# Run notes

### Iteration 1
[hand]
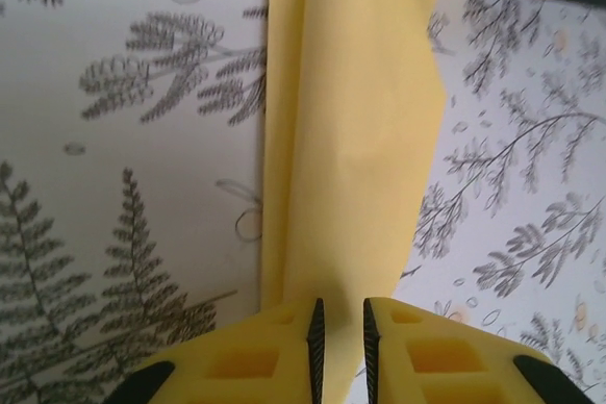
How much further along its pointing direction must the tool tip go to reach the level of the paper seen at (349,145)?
Roughly 3.0 cm.

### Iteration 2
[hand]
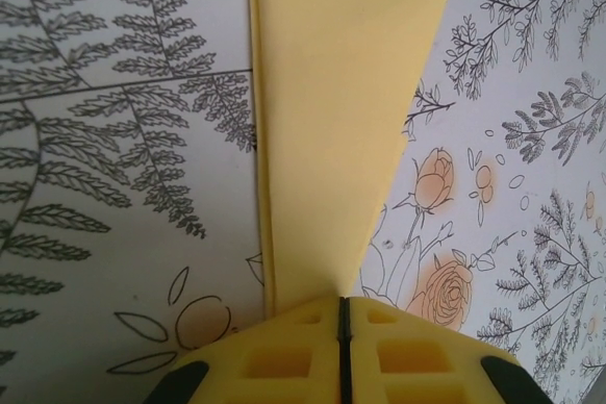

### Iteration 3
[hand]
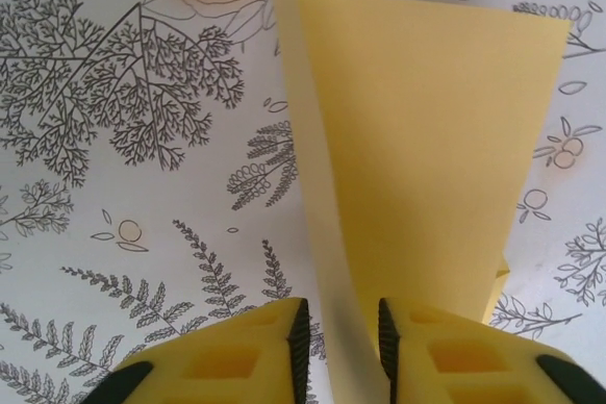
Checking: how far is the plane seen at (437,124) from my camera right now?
Roughly 10.8 cm.
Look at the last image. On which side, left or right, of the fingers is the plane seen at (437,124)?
Right.
